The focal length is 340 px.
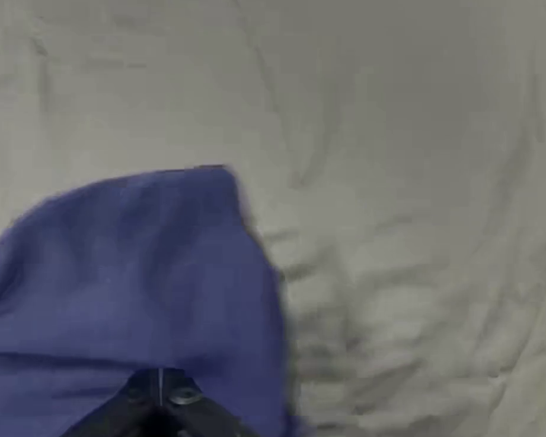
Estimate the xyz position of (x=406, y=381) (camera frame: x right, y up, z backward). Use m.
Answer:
(0.075, -0.082, -0.160)

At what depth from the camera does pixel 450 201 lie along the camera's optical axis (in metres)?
0.190

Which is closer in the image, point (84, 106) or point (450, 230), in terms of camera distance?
point (450, 230)

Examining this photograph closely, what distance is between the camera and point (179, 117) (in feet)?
0.723

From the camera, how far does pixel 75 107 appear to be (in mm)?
234

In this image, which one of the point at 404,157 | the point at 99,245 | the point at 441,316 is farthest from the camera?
the point at 404,157

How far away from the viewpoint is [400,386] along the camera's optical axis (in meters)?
0.159

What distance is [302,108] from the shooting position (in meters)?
0.216

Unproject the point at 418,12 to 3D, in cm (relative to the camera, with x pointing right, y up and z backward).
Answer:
(13.8, 16.9, -24.5)

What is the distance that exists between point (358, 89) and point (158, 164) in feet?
0.475

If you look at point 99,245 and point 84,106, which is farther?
point 84,106

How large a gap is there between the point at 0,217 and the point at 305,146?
0.781 ft

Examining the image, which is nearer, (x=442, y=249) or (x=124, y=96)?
(x=442, y=249)

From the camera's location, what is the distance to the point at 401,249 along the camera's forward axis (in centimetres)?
18.3

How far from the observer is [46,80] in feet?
0.821

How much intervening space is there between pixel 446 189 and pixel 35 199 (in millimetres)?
284

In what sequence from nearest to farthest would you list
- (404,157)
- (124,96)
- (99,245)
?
1. (99,245)
2. (404,157)
3. (124,96)

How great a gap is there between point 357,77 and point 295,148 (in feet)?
0.243

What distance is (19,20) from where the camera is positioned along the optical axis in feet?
0.994

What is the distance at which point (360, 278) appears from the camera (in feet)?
0.587

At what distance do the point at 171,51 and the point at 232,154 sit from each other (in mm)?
115

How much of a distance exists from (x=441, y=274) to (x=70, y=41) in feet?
1.215

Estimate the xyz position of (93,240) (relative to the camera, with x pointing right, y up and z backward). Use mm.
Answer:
(-69, -8, -117)
